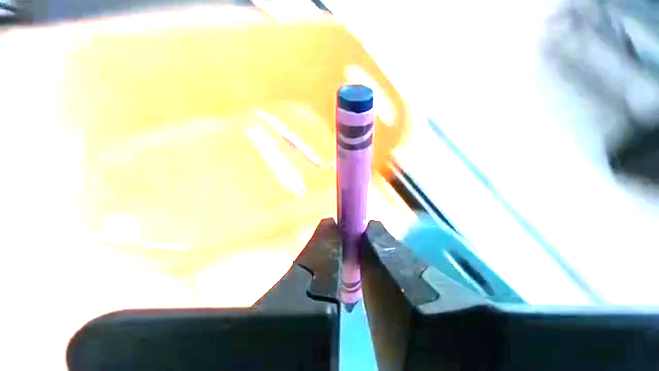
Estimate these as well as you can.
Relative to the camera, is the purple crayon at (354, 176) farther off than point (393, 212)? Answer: No.
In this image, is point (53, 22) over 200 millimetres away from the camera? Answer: Yes.
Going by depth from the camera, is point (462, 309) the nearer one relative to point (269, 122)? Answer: Yes.
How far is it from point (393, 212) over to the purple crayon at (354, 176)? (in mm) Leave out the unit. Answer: 298
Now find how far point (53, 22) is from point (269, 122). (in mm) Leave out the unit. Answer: 302
